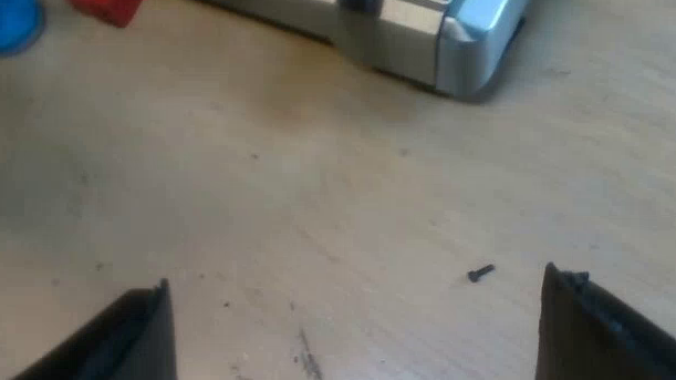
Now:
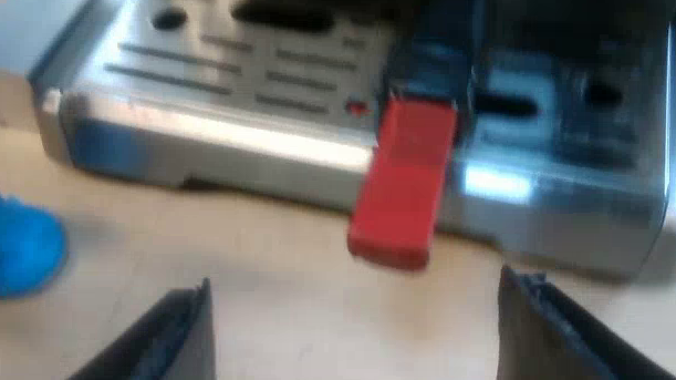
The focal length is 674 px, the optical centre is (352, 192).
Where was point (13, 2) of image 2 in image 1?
out of view
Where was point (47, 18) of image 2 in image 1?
out of view
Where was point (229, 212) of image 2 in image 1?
[162, 3]
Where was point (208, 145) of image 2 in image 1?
out of view
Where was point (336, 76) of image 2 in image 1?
out of view
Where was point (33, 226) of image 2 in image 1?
[12, 1]
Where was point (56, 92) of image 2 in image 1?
out of view
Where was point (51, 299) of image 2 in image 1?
[28, 59]
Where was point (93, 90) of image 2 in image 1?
out of view
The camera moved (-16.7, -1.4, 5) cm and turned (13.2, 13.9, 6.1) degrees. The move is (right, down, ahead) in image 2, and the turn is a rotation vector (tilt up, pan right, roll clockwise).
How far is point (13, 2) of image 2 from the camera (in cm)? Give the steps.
Match in image 1: out of view, so can't triangulate
Depth by eye ≈ 38.4 cm
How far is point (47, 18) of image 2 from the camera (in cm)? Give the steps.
Match in image 1: out of view, so can't triangulate
Depth by eye ≈ 37.7 cm
